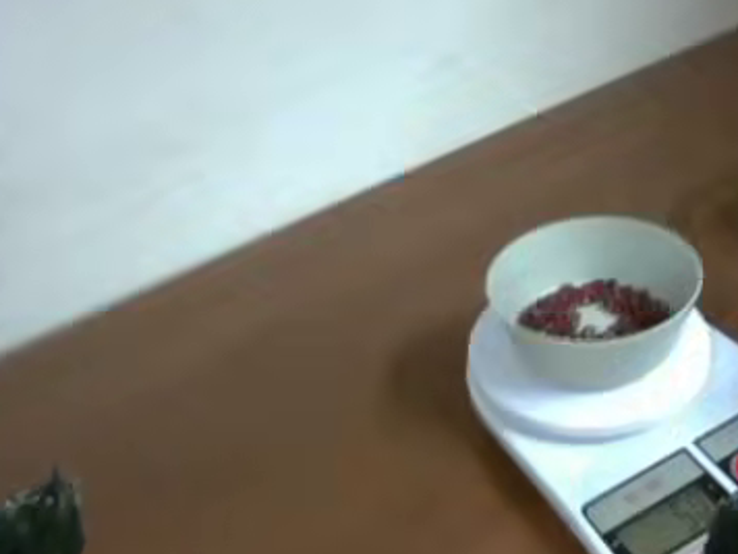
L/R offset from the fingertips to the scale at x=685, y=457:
Right by 15 cm
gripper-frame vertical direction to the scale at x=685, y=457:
Down
